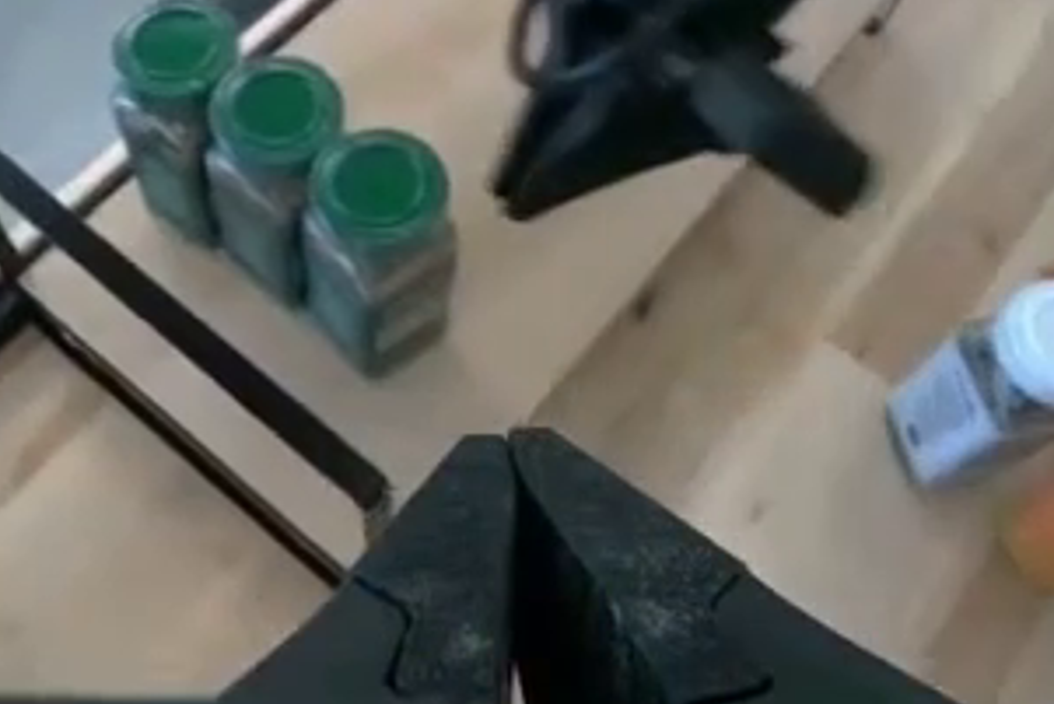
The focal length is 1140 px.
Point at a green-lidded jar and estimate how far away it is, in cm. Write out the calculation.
Pixel: (376, 222)
Opposite edges: (306, 253), (456, 253)
Size in the image = 456 − 306 = 150 px
Physical size ≈ 5.0 cm
Depth = focal length × physical size / size in the image = 1140 × 5.0 / 150 = 38.0 cm
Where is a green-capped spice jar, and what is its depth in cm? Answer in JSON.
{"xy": [176, 50], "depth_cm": 38.6}
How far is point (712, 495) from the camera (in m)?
0.472
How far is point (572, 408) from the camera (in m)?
0.488
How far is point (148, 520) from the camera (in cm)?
46.4
